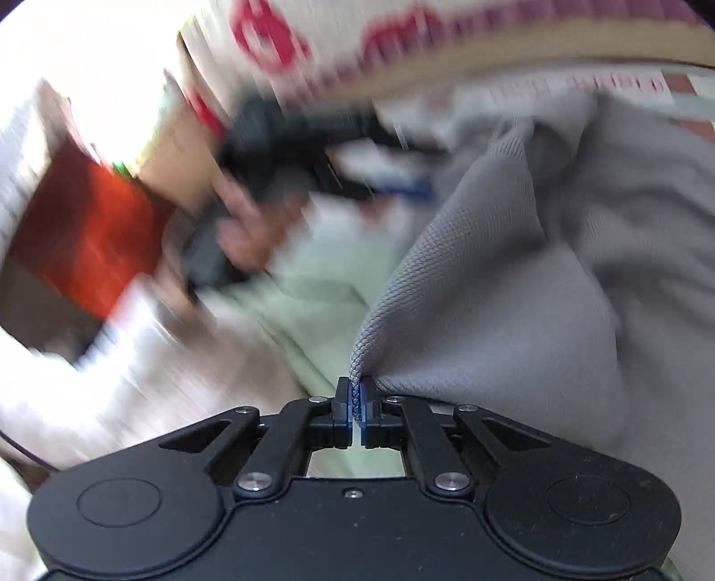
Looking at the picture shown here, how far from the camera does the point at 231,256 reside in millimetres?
229

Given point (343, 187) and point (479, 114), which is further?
point (479, 114)

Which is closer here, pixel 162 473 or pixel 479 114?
pixel 162 473

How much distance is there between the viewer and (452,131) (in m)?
0.41

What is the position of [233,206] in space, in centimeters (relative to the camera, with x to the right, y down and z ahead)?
(-8.3, -7.1, 22.5)

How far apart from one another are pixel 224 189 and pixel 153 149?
0.96 metres

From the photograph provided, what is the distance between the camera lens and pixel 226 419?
0.275ft

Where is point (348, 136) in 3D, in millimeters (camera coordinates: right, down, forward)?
(0, -108, 195)

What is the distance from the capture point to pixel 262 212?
0.754 feet

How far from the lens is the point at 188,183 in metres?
0.99

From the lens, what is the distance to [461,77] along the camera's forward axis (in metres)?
0.47

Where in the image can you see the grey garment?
(500, 286)

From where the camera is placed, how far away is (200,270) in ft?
0.76

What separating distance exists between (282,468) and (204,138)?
1.24 m

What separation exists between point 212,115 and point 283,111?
81.3 centimetres

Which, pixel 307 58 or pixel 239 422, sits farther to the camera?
pixel 307 58

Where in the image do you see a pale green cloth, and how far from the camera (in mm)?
[309,313], 368 mm

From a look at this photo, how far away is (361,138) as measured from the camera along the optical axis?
0.20 m

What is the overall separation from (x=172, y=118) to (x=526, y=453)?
124.1 cm
